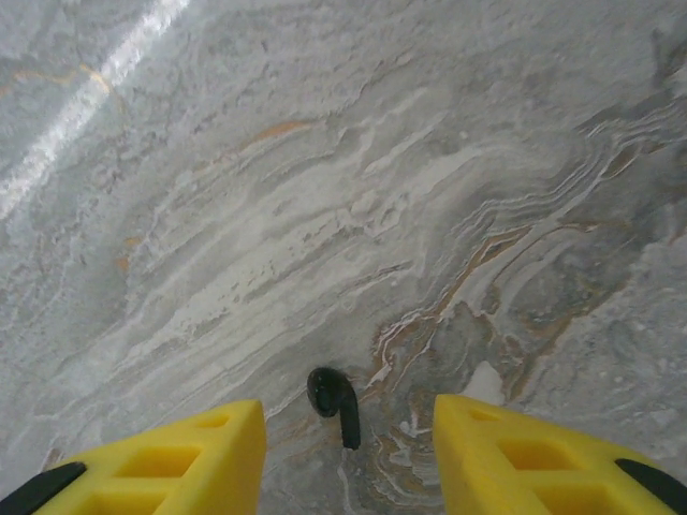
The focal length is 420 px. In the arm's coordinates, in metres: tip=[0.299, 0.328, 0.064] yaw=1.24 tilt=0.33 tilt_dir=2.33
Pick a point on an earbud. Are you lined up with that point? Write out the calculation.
Earbud: at (334, 402)
Spot straight below the gripper: (326, 343)
Offset right in the picture ≈ 0.000 m
Offset up in the picture ≈ -0.016 m
Picture right, in the arm's axes = (cos(yaw), sin(yaw)) = (cos(1.24), sin(1.24)) = (0.325, 0.946)
Picture up, in the arm's axes = (-sin(yaw), cos(yaw)) = (-0.946, 0.325)
Move = offset right * picture right + offset up * picture up = 0.000 * (0.325, 0.946) + (-0.016) * (-0.946, 0.325) = (0.015, -0.005) m
Goal = tip + move = (0.299, 0.328) + (0.015, -0.005) = (0.314, 0.323) m
Distance to move = sqrt(0.015^2 + (-0.005)^2) = 0.016 m
Lined up (within 0.02 m)? 0.016 < 0.02, so yes
